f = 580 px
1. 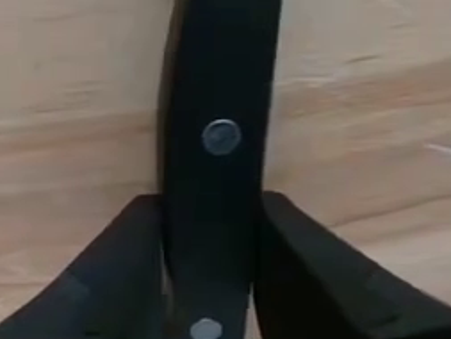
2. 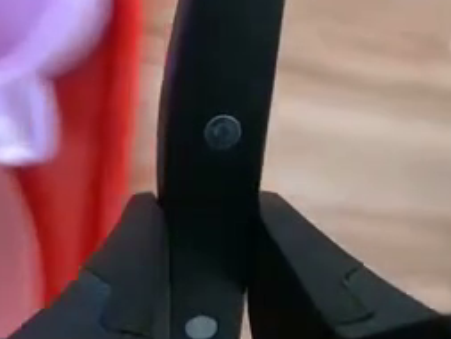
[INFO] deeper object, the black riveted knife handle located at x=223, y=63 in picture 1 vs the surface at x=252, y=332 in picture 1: the surface at x=252, y=332 in picture 1
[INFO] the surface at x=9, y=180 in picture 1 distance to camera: 9.5 cm
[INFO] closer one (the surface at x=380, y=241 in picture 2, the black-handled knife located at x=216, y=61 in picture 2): the black-handled knife located at x=216, y=61 in picture 2
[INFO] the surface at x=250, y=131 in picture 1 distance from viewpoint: 9.2 cm
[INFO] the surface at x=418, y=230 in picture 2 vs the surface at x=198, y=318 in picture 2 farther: the surface at x=418, y=230 in picture 2
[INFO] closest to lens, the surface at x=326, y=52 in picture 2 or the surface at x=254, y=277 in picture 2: the surface at x=254, y=277 in picture 2
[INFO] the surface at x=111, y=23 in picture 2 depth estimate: 27.6 cm
